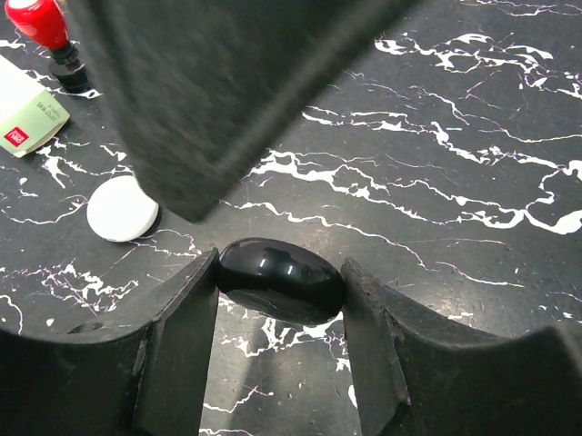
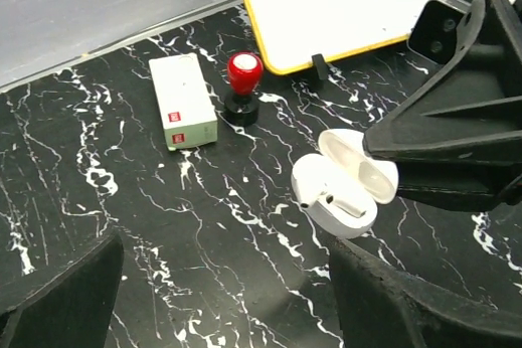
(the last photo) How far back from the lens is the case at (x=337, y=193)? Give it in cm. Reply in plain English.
Somewhere near 18.9cm.
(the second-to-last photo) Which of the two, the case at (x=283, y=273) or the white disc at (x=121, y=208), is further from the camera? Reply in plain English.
The white disc is more distant.
